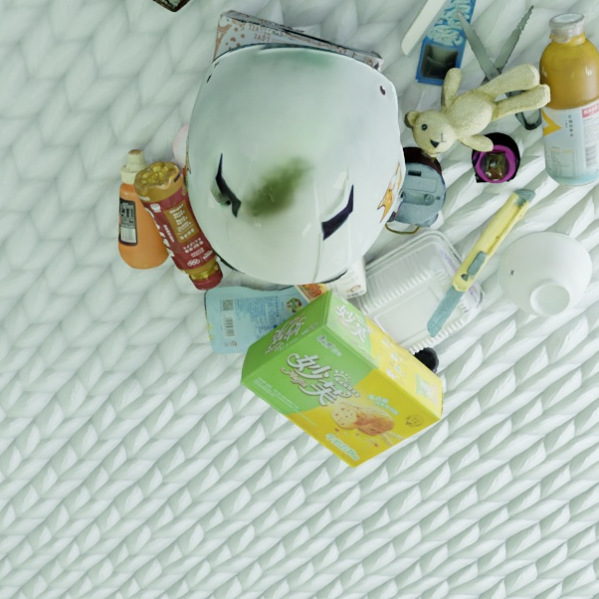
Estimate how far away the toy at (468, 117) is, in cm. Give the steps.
Opposite edges: (423, 152), (530, 64)
Actual span ≈ 15.1 cm
Span in the image = √((530 - 423)² + (152 - 64)²) = 139 px
Focal length ≈ 910 px
Distance from the camera = focal length × actual span / span in the image = 910 × 15.1 / 139 = 98.9 cm
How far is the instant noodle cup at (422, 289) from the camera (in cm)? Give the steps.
Opposite edges: (366, 316), (458, 254)
Actual span ≈ 14.0 cm
Span in the image = √((458 - 366)² + (316 - 254)²) = 111 px
Distance from the camera = focal length × actual span / span in the image = 910 × 14.0 / 111 = 114.8 cm
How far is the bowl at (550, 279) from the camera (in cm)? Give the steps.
Opposite edges: (497, 274), (592, 273)
Actual span ≈ 11.9 cm
Span in the image = √((592 - 497)² + (274 - 273)²) = 95 px
Distance from the camera = focal length × actual span / span in the image = 910 × 11.9 / 95 = 114.0 cm
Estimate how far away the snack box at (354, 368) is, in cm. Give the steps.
Opposite edges: (277, 326), (411, 436)
Actual span ≈ 21.8 cm
Span in the image = √((411 - 277)² + (436 - 326)²) = 173 px
Distance from the camera = focal length × actual span / span in the image = 910 × 21.8 / 173 = 114.7 cm
